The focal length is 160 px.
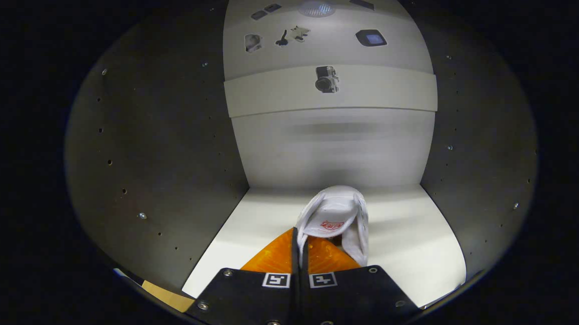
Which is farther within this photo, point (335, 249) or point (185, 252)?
point (185, 252)

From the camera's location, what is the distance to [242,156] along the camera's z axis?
0.291 m

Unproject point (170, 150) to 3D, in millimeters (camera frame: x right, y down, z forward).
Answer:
(-132, -15, 147)

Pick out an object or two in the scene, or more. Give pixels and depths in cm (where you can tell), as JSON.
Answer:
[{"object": "white shoe", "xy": [334, 218]}, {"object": "back panel", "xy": [331, 141], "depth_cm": 24.0}, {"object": "white shelf floor", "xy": [246, 235], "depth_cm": 20.7}]

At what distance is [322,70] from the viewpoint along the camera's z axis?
7.51 inches

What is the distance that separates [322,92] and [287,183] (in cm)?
19.0

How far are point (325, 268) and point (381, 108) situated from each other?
230 mm

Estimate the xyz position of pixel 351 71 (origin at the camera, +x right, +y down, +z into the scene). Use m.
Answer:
(0.083, -0.145, 0.182)

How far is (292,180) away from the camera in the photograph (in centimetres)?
29.4

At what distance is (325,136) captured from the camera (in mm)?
238

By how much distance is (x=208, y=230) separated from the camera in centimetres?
19.4

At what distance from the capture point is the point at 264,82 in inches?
8.53

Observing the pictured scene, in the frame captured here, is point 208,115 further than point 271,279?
Yes

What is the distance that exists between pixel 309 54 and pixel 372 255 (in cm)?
31.3

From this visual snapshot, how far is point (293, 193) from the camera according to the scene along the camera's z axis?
290 mm

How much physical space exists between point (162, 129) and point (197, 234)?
0.507 ft

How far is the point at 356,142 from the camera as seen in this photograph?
0.231m
